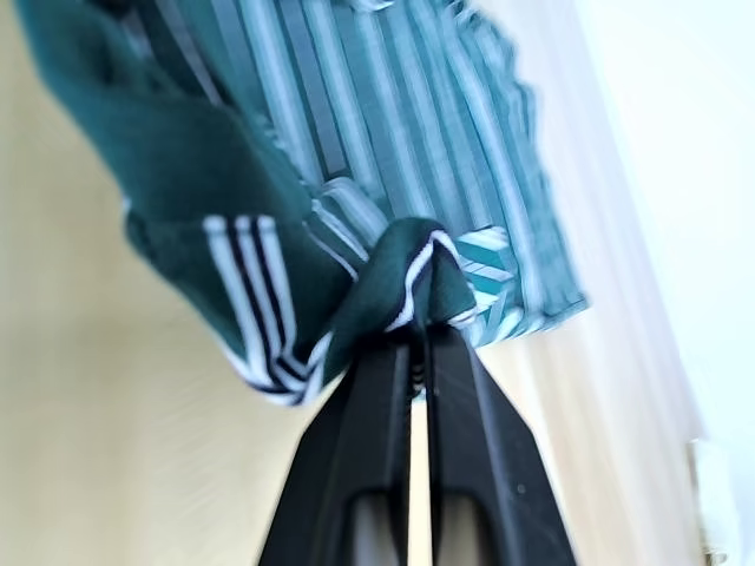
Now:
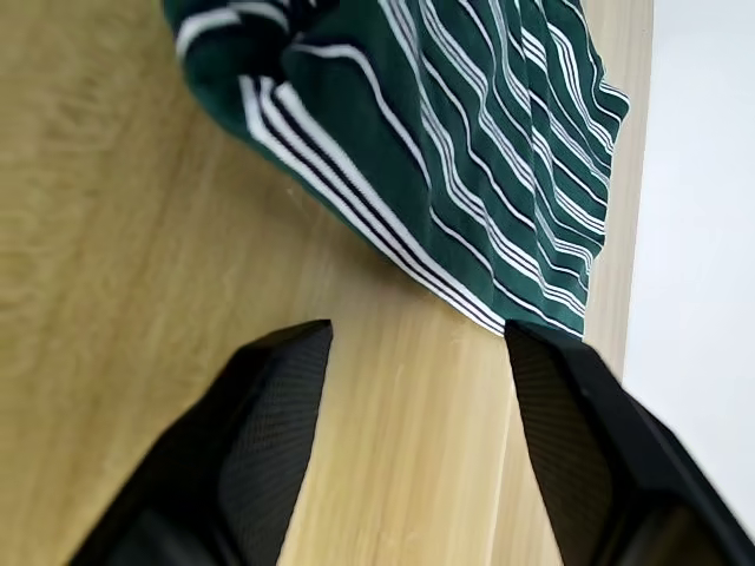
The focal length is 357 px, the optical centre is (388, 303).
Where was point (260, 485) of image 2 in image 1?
on the gripper
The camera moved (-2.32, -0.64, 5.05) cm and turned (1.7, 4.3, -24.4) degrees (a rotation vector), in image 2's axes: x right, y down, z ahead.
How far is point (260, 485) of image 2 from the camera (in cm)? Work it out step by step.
In image 1: it moves with the camera, so can't triangulate
Estimated depth ~ 6.4 cm
